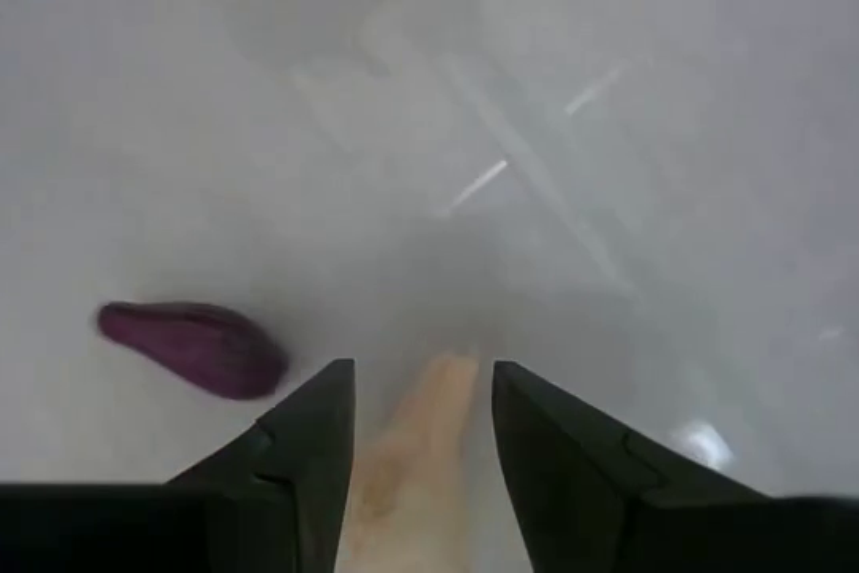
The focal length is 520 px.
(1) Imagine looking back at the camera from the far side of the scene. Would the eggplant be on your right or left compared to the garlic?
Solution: Right.
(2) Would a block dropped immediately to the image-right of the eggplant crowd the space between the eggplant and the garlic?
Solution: Yes.
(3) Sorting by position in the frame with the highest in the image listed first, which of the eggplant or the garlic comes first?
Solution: The eggplant.
